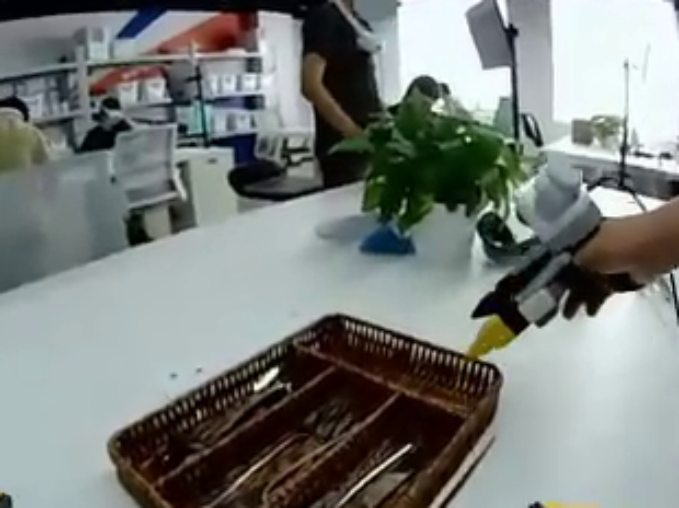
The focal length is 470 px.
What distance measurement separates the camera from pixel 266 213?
1.338 m

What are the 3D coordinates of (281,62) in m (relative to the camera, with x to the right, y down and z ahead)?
(-0.694, -2.503, 5.629)

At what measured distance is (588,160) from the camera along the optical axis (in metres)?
2.993

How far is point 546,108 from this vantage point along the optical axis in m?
4.622

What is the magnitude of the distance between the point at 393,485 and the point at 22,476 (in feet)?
1.253

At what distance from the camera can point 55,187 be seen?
1.046 metres

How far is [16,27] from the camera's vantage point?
3339 mm

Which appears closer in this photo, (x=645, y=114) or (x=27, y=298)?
(x=27, y=298)

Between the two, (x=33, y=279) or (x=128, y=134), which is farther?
(x=128, y=134)

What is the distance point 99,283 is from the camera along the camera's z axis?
86.0cm

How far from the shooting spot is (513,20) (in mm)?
4613

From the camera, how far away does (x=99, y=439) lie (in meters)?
0.433

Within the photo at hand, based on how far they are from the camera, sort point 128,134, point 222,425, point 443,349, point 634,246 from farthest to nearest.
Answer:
1. point 128,134
2. point 443,349
3. point 222,425
4. point 634,246

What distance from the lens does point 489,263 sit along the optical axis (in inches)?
36.69

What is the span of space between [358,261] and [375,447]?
21.88 inches

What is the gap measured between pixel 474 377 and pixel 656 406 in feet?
0.855

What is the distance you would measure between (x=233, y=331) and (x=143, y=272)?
0.356 metres

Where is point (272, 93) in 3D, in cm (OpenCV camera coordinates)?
(-80.6, -205.9, 560.5)

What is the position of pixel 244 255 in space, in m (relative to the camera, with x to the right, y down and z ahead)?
(-0.209, 0.002, 1.005)

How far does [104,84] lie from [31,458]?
184.48 inches

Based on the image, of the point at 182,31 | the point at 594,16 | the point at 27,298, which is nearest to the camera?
the point at 27,298

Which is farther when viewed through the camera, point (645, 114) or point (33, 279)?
point (645, 114)

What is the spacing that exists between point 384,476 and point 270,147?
181.03 inches
